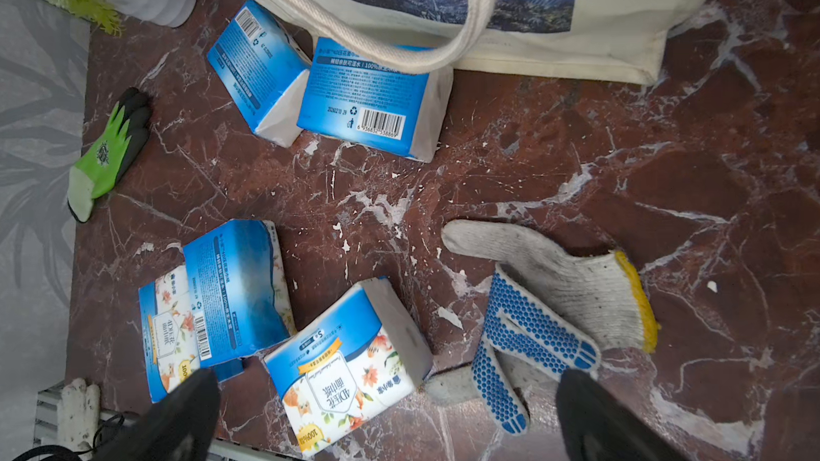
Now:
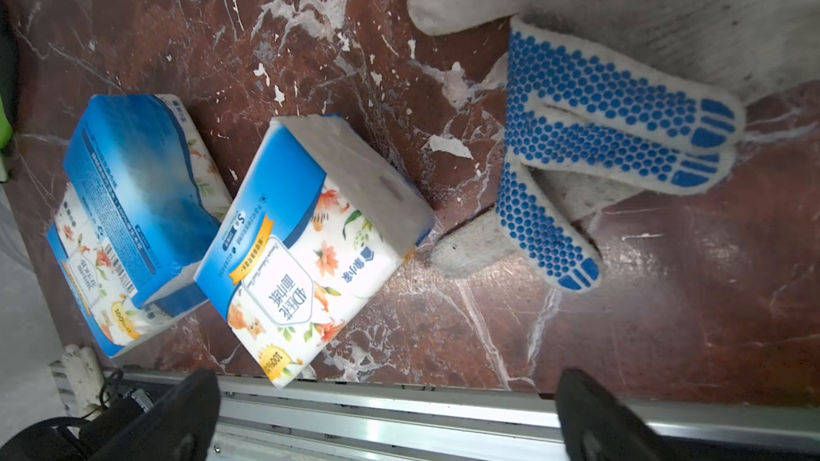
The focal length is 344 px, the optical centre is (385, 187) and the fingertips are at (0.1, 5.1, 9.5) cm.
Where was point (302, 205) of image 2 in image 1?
[364, 339]
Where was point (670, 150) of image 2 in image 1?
[565, 364]
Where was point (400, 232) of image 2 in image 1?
[416, 370]
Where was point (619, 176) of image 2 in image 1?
[542, 368]
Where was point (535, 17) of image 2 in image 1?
[508, 268]
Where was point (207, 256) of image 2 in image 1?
[283, 349]
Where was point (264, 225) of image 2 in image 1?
[335, 343]
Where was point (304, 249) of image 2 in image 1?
[357, 365]
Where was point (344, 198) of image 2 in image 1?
[389, 342]
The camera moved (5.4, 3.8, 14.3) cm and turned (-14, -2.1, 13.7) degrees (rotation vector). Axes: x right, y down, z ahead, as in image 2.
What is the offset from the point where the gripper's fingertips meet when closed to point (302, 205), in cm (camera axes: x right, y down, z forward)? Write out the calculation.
Match in image 1: (364, 339)
Lens distortion: small
Without the rotation = (364, 339) rotated by (14, 2.1, -13.7) degrees = (402, 247)
Parallax in x = 402 − 302 = 100 px
Pixels from centre = 402 − 385 = 17 px
Depth = (focal length × move right − pixels from centre × move ahead) / parallax = (344 × 5.4 − 17 × 14.3) / 100 = (1857.6 − 243.1) / 100 = 1614.5 / 100 = 16.1 cm
Right of the camera = (x − centre x) × depth / focal length = (302 − 385) × 16.1 / 344 = -3.9 cm
Down from the camera = (y − centre y) × depth / focal length = (205 − 187) × 16.1 / 344 = 0.8 cm
Offset = (right, down, depth) − fingertips = (-3.9, 0.8, 16.1) − (0.1, 5.1, 9.5) = (-4.0, -4.3, 6.6) cm
If I closed now, would that point be between the fingertips? no
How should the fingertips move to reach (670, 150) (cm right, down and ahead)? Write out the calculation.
Match in image 1: (565, 364)
Lens distortion: small
Without the rotation = (565, 364) rotated by (14, 2.1, -13.7) degrees = (593, 226)
Parallax in x = 593 − 670 = -77 px
Pixels from centre = 593 − 385 = 208 px
Depth = (focal length × move right − pixels from centre × move ahead) / parallax = (344 × 5.4 − 208 × 14.3) / (-77) = (1857.6 − 2974.4) / (-77) = -1116.8 / (-77) = 14.5 cm
Right of the camera ≈ 12.1 cm
Down from the camera ≈ -1.4 cm
Offset = (right, down, depth) − fingertips = (12.1, -1.4, 14.5) − (0.1, 5.1, 9.5) = (12.0, -6.5, 5.0) cm
If I closed now, would that point be between the fingertips? no
